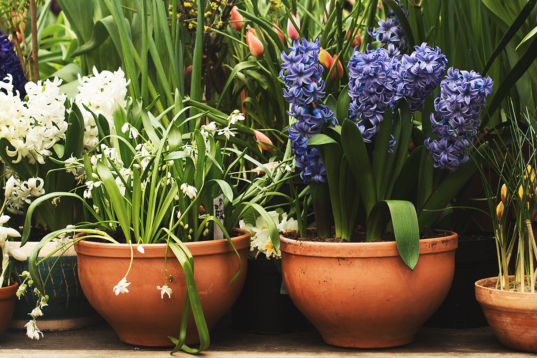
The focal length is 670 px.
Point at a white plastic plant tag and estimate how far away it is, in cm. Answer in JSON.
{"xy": [218, 215], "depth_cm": 94.6}
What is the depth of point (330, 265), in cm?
88.5
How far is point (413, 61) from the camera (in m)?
0.881
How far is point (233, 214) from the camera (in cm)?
96.4
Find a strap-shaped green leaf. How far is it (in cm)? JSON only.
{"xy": [359, 163], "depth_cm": 88.7}
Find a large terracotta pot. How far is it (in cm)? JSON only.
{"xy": [367, 288], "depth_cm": 87.1}
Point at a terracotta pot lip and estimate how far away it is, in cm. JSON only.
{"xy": [161, 247], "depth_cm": 87.7}
